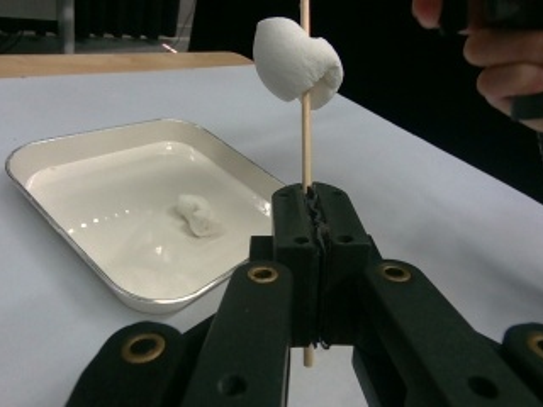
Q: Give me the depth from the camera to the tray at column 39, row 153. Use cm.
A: About 23.5 centimetres.
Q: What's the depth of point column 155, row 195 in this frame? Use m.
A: About 0.255 metres.
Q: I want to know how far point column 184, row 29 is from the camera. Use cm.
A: About 237.2 centimetres.
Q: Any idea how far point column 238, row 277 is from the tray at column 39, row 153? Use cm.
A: About 22.0 centimetres.
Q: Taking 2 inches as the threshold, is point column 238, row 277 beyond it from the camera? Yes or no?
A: Yes.
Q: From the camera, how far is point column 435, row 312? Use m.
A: About 0.063 metres.
